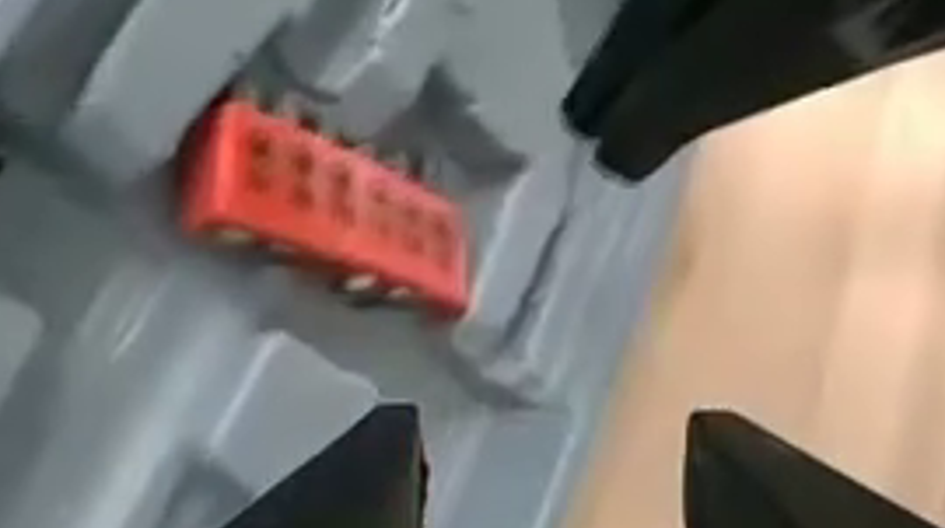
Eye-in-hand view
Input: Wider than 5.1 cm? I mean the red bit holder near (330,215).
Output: No
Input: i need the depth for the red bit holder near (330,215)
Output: About 167 mm
